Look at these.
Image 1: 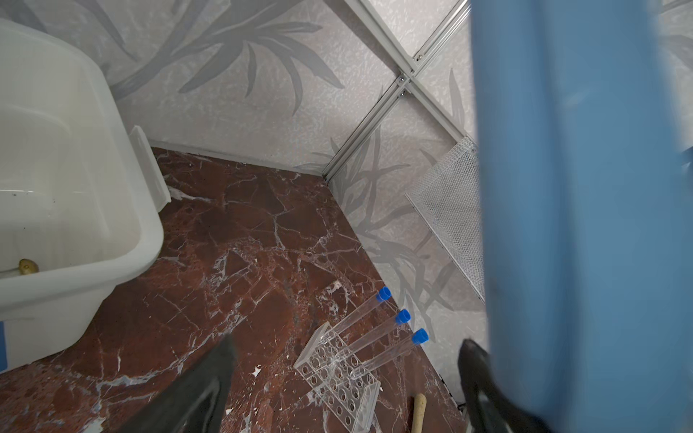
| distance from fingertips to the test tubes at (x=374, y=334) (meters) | 0.306 |
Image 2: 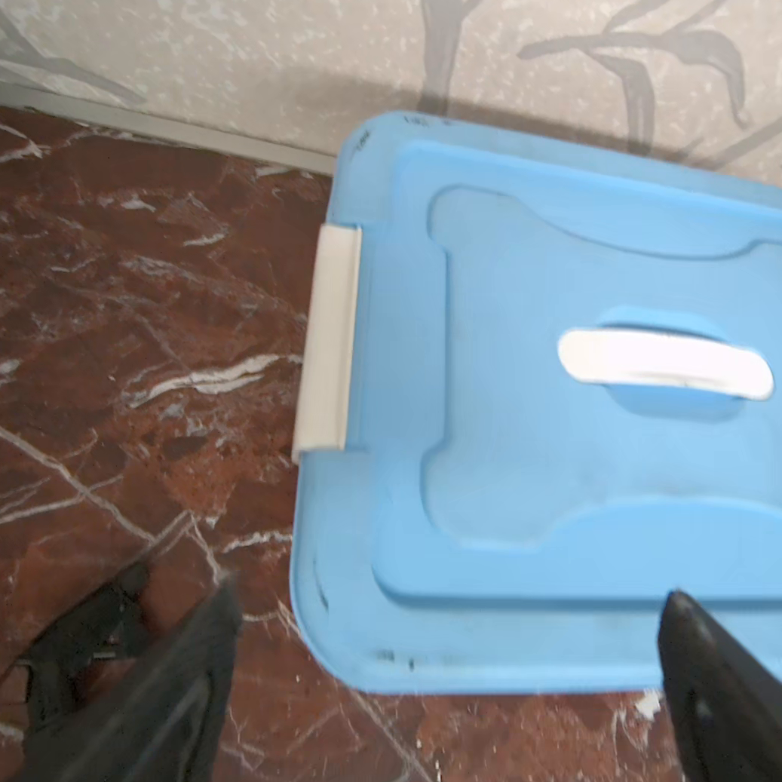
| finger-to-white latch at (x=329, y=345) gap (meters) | 0.129 |
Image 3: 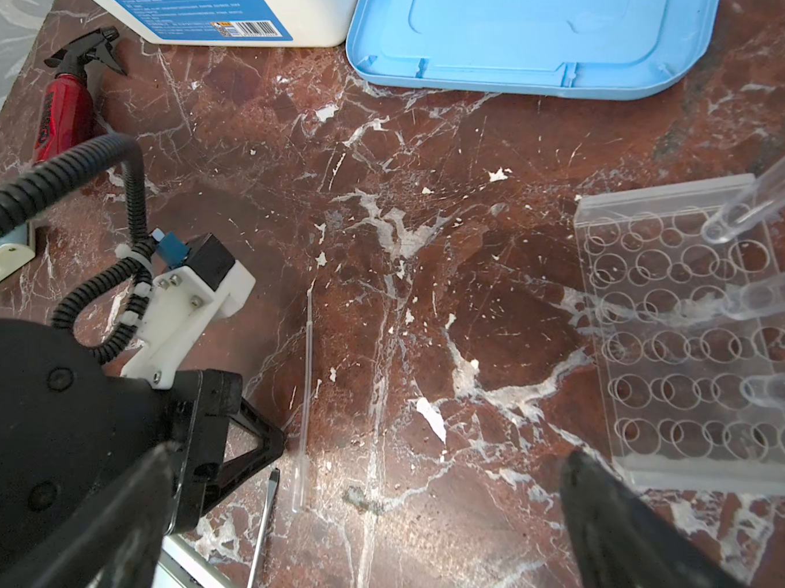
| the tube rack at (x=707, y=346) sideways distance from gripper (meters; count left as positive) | -0.186 |
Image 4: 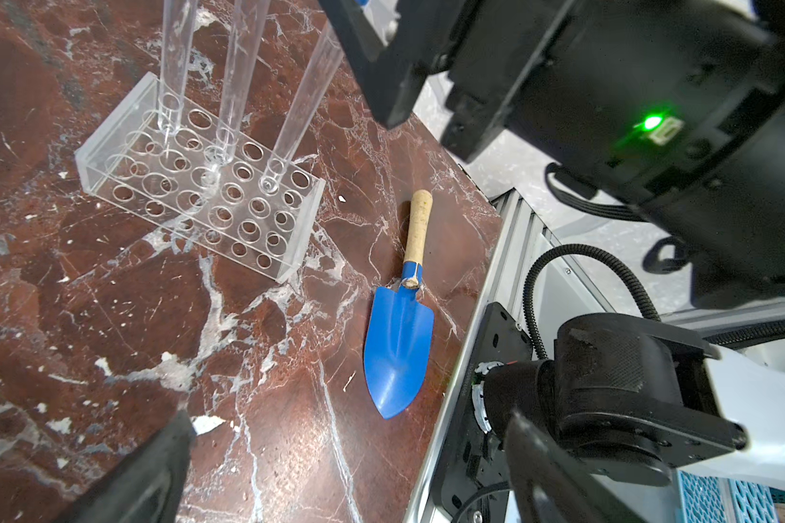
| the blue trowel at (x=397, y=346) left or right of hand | right |
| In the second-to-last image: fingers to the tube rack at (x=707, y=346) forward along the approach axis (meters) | 0.097 |
